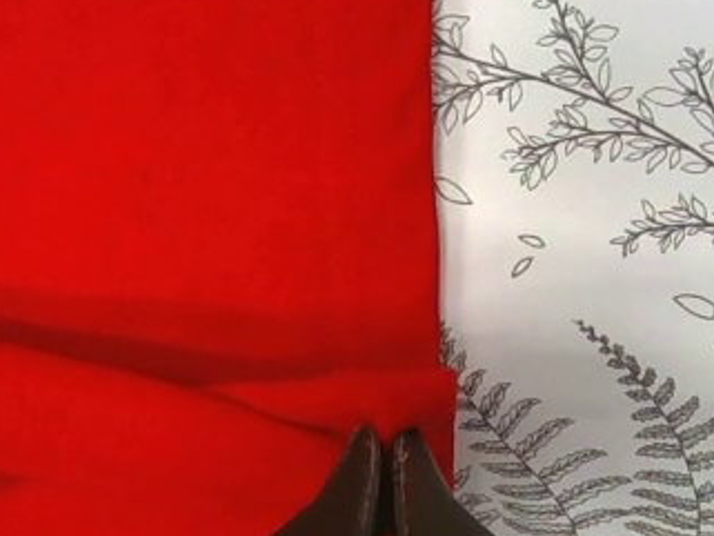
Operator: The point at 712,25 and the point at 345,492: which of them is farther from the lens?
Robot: the point at 712,25
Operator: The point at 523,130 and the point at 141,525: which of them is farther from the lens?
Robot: the point at 141,525
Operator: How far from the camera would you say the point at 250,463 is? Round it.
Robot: 19 centimetres
